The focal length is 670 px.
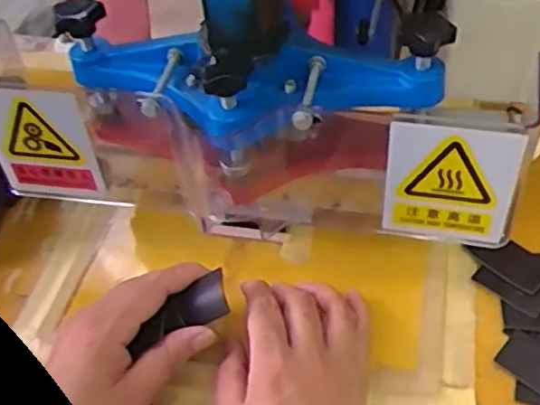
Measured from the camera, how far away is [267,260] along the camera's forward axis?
0.53 meters

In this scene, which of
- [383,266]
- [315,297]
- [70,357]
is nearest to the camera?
[70,357]

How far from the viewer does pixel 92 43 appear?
1.581ft

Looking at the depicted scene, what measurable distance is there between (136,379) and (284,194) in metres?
0.19

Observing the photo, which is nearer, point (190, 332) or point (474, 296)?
point (190, 332)

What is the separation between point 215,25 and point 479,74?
0.20 metres

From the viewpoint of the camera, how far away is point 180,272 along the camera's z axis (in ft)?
1.51

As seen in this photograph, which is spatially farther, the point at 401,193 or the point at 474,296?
the point at 474,296

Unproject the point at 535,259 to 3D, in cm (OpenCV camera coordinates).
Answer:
(20.5, 4.4, 51.7)

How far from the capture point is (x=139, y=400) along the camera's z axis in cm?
43.7

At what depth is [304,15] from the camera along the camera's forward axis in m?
0.53

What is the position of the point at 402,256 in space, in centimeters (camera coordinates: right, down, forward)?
(10.3, 4.2, 52.6)

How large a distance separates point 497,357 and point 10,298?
14.72 inches

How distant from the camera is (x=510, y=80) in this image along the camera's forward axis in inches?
19.72

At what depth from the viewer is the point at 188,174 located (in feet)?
1.76

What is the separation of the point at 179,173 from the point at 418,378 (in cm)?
23.8

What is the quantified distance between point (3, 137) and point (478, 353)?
372 mm

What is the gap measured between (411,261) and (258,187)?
136 mm

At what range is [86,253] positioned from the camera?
22.27 inches

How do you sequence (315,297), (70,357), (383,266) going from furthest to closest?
(383,266) > (315,297) > (70,357)

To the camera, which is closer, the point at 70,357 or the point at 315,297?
the point at 70,357

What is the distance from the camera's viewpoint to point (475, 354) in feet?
1.55

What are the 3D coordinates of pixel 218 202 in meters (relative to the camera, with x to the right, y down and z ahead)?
(-0.033, 0.000, 0.437)
